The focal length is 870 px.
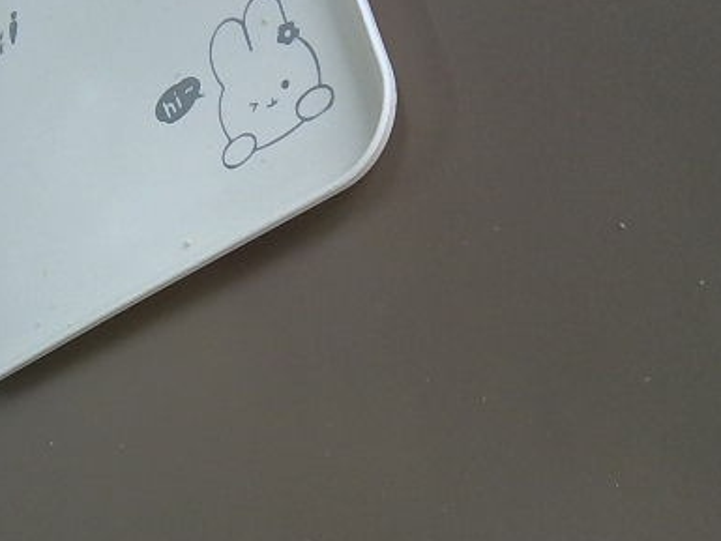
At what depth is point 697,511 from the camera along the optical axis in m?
0.27

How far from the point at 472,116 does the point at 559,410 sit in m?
0.11

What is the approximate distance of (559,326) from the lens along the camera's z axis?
291mm

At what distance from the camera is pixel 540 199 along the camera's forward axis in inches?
11.67

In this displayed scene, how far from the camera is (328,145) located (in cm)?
34.0

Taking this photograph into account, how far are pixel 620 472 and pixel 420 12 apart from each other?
0.18 metres

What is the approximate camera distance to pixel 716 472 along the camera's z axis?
0.26 m

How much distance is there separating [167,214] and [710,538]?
9.77 inches

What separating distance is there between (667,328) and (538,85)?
0.09 metres

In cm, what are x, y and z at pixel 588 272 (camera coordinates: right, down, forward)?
(7.4, 0.1, 28.7)

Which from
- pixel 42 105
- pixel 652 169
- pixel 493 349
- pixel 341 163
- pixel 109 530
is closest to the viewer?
pixel 652 169

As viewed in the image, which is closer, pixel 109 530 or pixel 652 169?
pixel 652 169

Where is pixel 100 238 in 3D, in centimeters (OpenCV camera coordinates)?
(-12.4, -1.5, 40.6)

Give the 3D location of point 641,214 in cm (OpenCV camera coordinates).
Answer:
(8.7, -1.7, 27.9)

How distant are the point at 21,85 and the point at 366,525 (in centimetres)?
29.0

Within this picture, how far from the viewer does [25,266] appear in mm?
436

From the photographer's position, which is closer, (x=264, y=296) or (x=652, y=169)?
(x=652, y=169)

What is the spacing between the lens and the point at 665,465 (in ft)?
0.89

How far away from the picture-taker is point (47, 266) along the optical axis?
16.76 inches

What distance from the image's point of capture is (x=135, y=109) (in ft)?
1.30

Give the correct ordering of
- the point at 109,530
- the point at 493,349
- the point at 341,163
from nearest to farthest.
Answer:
the point at 493,349, the point at 341,163, the point at 109,530

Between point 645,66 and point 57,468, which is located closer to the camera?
point 645,66

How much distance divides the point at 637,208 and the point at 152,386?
0.22 metres
